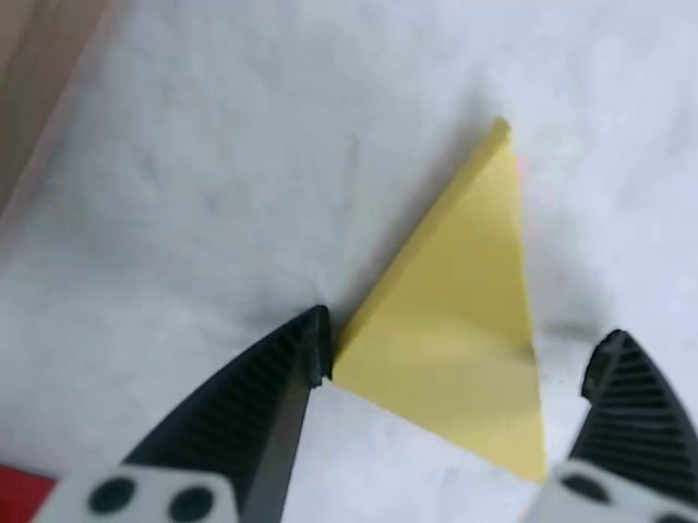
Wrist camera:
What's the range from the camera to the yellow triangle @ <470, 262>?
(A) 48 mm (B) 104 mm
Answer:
(B) 104 mm
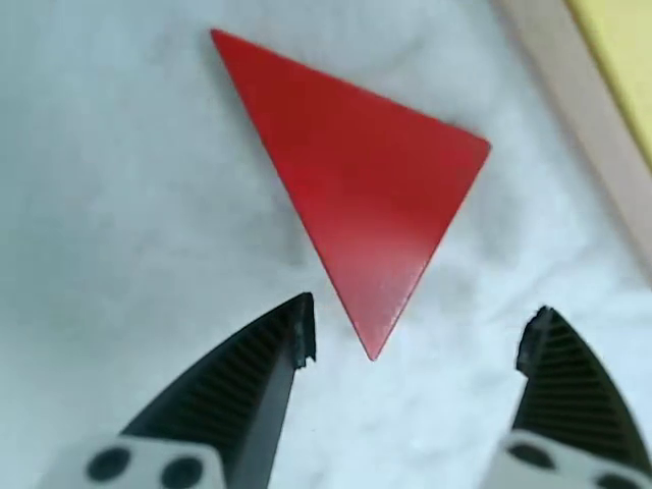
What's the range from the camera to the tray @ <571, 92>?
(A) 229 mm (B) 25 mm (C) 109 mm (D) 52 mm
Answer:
(C) 109 mm
